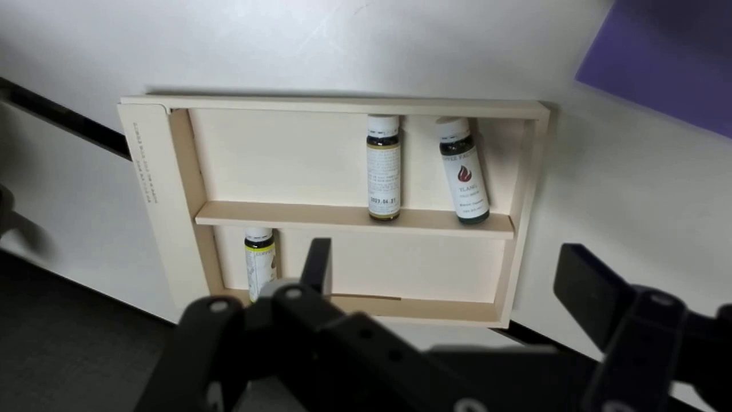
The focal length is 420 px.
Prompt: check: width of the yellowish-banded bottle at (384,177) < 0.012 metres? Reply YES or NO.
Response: NO

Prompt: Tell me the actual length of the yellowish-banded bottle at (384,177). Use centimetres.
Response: 7.8 centimetres

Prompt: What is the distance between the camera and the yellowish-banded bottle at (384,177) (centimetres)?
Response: 29.5 centimetres

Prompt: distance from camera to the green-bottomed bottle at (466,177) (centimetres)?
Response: 28.8 centimetres

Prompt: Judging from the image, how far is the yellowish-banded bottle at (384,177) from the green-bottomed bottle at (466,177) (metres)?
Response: 0.057 metres

